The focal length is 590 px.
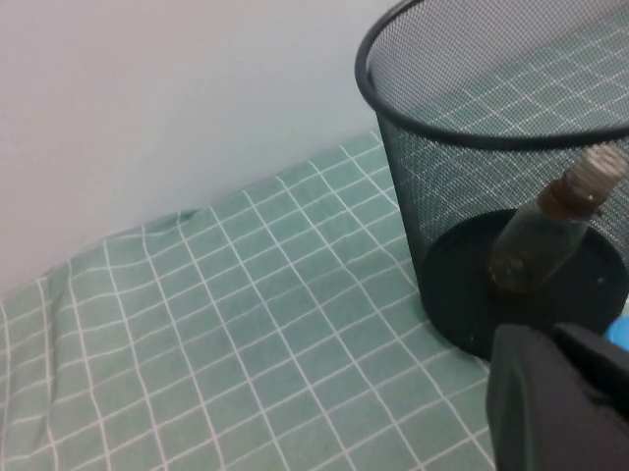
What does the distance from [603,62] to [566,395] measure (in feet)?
2.748

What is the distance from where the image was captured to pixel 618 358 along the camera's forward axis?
8.8cm

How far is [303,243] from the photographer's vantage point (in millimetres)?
689

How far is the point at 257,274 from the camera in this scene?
0.673m

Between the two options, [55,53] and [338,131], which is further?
[338,131]

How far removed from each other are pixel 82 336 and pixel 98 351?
34 mm

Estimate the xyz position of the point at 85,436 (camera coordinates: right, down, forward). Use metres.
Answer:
(-0.217, 0.185, 0.575)

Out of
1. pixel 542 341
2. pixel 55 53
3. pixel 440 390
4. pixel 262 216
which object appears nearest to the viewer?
pixel 542 341

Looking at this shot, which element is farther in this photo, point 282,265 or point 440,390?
point 282,265

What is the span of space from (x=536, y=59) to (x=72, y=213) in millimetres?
644

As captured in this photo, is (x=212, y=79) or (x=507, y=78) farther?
(x=507, y=78)

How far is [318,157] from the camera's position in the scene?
80.0 cm

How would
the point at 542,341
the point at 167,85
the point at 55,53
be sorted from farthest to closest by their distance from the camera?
the point at 167,85 > the point at 55,53 > the point at 542,341

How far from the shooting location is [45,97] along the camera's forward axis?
616 millimetres

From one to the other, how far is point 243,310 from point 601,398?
587mm

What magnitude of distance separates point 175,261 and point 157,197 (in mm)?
90

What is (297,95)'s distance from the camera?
2.431 feet

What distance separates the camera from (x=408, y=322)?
1.885 feet

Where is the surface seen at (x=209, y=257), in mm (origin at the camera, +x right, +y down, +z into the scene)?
(-122, 17, 713)

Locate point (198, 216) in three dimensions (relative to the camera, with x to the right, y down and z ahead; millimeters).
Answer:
(-147, -36, 774)

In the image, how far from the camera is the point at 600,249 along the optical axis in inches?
22.01

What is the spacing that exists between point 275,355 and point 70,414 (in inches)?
8.41

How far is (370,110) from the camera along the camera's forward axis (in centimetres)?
79.8
